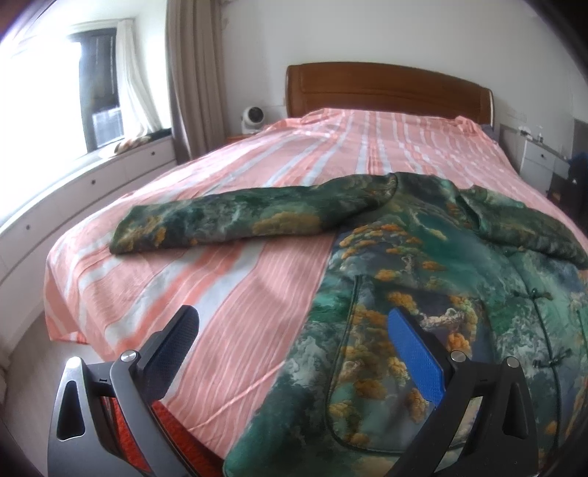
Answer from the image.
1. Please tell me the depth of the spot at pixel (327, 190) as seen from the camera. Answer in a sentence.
The distance from the camera to the spot at pixel (327, 190) comes out to 0.397 m.
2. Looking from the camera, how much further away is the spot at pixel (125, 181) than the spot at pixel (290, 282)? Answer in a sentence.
The spot at pixel (125, 181) sits deeper in the scene than the spot at pixel (290, 282), by 1.125 m.
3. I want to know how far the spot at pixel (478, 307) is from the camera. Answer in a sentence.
From where the picture was taken, the spot at pixel (478, 307) is about 0.153 m away.
